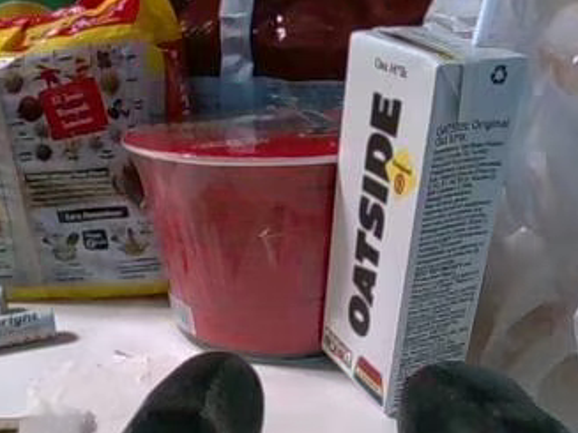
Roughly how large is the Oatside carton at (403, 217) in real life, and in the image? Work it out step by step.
Real size ≈ 12.5 cm
Opposite edges: (366, 390), (444, 34)
Apparent size = √((444 − 366)² + (390 − 34)²) = 364 px
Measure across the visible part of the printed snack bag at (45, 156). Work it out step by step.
Real size ≈ 14.5 cm
Opposite edges: (4, 21), (89, 296)
Apparent size = √((89 − 4)² + (296 − 21)²) = 288 px
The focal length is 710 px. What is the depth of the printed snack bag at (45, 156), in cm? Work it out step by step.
Depth = focal length × real size ÷ apparent size = 710 × 14.5 ÷ 288 = 35.7 cm
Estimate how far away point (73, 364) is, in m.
0.304
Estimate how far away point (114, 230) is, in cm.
35.0
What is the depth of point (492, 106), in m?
0.203
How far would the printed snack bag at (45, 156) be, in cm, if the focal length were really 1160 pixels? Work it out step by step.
Depth = focal length × real size ÷ apparent size = 1160 × 14.5 ÷ 288 = 58.4 cm
